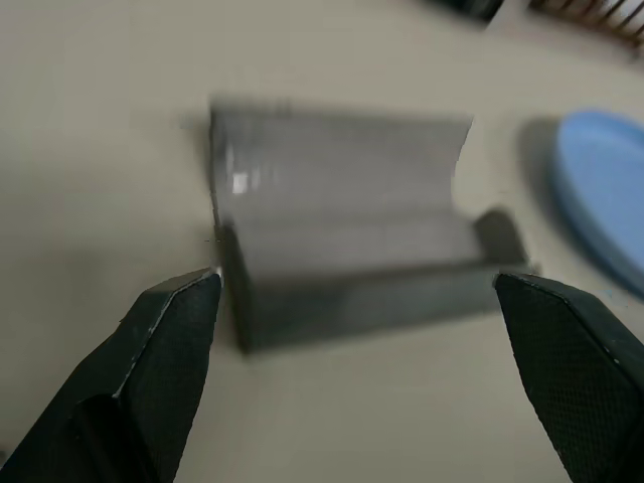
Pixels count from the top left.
Query: Measure the straight-line distance from the spot at pixel 561,407 to the spot at pixel 229,245.
(A) 27.2 centimeters
(B) 14.3 centimeters
Result: B
Query: Measure the straight-line distance from the spot at pixel 554,446 to the spot at pixel 564,308.
(A) 1.4 centimeters
(B) 10.4 centimeters
(C) 5.3 centimeters
(D) 2.7 centimeters
Result: D
Query: Measure the straight-line distance from the spot at pixel 627,333 to the spot at pixel 216,190.
(A) 6.1 centimeters
(B) 17.6 centimeters
(C) 10.4 centimeters
Result: B
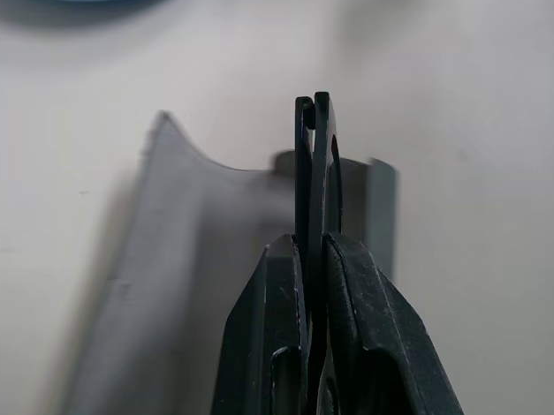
Query: Measure the straight-line distance from the spot at pixel 339,71 to the spot at pixel 88,265.
(A) 30.9 centimeters
(B) 15.3 centimeters
(C) 3.8 centimeters
(D) 7.6 centimeters
Result: B
Query: Measure the straight-line distance from the spot at pixel 146,27 to the spot at pixel 314,34.
(A) 9.2 centimeters
(B) 5.7 centimeters
Result: A
Query: Measure the straight-line distance from the spot at pixel 243,339 to the spot at pixel 370,285.
(A) 2.7 centimeters
(B) 1.2 centimeters
Result: A
